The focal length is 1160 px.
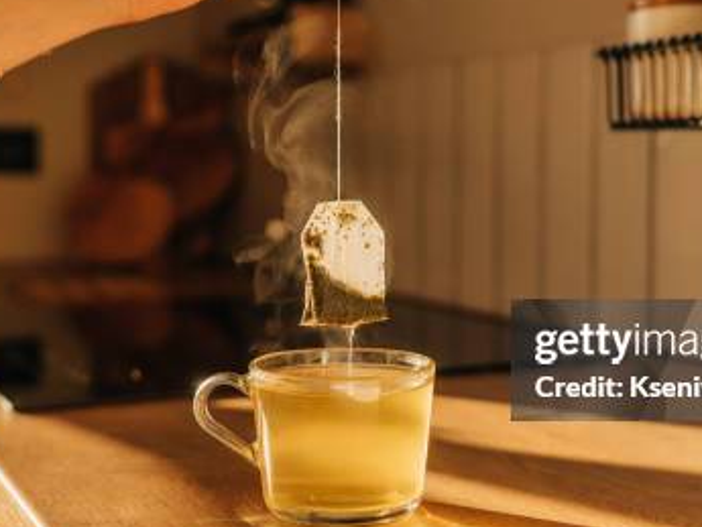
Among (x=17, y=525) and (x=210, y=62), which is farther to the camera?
(x=210, y=62)

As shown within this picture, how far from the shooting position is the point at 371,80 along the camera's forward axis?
2008 millimetres

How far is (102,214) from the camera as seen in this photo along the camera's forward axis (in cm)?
245

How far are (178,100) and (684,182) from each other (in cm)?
139

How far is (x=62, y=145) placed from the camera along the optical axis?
260cm

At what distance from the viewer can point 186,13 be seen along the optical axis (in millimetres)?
2757

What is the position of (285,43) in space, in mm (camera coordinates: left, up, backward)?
(106, 358, -1890)

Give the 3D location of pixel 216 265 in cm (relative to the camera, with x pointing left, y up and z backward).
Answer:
(29, 0, -251)

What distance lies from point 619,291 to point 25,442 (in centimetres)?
79

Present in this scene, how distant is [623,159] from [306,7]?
2.56 ft

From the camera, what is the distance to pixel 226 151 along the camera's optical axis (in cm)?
250

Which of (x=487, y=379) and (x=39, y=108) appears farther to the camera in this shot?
(x=39, y=108)

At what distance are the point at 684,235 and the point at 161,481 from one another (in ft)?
2.47

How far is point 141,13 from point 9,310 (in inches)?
38.3

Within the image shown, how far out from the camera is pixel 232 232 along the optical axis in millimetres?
2569

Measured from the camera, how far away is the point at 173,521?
708 mm

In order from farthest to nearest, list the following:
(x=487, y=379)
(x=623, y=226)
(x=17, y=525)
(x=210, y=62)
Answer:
1. (x=210, y=62)
2. (x=623, y=226)
3. (x=487, y=379)
4. (x=17, y=525)

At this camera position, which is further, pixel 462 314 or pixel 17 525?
pixel 462 314

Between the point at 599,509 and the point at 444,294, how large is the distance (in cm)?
108

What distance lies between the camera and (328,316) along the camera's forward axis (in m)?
0.80

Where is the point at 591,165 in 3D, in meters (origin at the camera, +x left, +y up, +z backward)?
(-0.31, 0.12, -1.47)

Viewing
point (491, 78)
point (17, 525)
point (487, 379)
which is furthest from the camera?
point (491, 78)

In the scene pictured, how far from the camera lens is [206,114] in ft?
8.16
